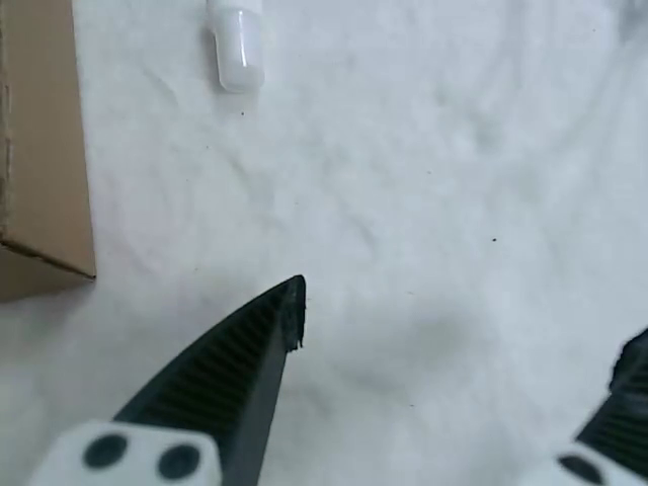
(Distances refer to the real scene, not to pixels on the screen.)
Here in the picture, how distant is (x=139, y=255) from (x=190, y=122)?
61 mm

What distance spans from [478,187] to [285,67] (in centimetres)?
10.0

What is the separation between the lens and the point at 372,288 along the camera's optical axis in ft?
0.57

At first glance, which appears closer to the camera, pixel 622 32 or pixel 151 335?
pixel 151 335

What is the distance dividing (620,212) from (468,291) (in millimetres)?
71

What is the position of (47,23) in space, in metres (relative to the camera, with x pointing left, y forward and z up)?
(0.110, 0.176, 0.085)

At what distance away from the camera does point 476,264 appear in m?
0.17

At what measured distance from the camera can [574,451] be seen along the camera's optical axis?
74mm

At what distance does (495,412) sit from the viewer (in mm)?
159

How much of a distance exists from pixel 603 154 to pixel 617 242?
0.126ft

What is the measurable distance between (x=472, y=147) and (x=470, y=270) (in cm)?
5.3

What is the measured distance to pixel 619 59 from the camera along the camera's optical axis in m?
0.21

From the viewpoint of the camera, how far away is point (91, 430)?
7.5 centimetres

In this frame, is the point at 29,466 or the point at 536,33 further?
the point at 536,33

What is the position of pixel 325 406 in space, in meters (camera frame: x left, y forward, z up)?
(0.002, 0.161, -0.058)

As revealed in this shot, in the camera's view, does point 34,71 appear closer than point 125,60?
Yes

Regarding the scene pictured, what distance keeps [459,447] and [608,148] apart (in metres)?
0.14

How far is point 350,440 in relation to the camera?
0.16 meters

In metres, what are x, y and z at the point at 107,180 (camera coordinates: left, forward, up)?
(0.092, 0.189, 0.026)

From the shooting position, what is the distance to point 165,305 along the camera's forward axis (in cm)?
17.3

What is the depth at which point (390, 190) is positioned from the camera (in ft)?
0.61
